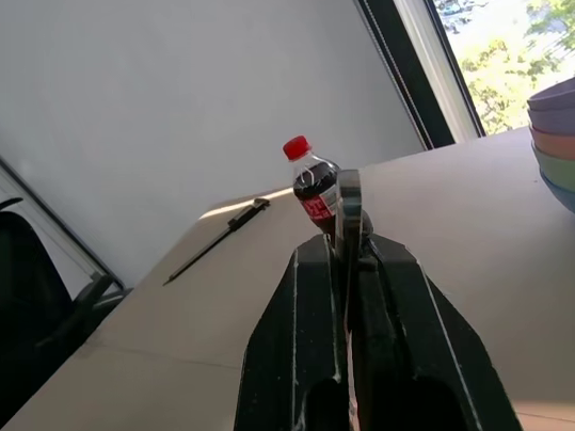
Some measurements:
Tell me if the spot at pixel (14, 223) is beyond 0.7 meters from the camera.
Yes.
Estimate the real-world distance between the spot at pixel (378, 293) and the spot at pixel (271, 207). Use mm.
Approximately 726 millimeters.
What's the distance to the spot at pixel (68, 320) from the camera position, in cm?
Approximately 98.8 centimeters.
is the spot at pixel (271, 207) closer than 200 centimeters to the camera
Yes.
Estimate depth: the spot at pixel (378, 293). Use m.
Approximately 0.072 meters.
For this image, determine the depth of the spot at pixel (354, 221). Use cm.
Approximately 7.6 centimeters.
